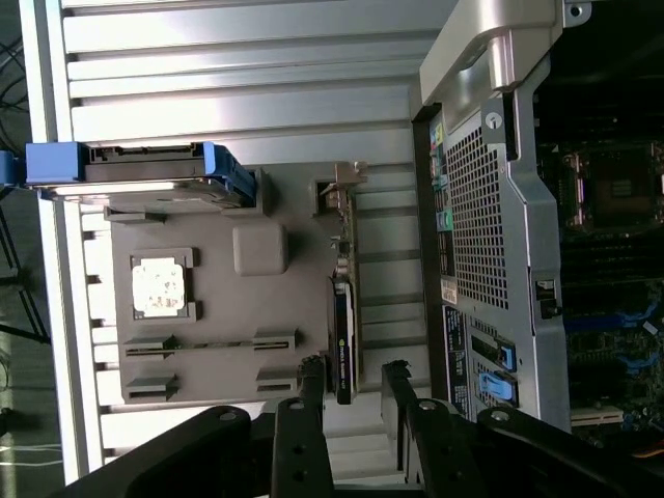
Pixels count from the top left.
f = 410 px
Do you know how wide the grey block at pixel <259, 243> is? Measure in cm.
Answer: The width of the grey block at pixel <259, 243> is 2.9 centimeters.
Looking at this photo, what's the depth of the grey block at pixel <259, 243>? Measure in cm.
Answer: Relative to the camera, the grey block at pixel <259, 243> sits at a depth of 22.3 centimeters.
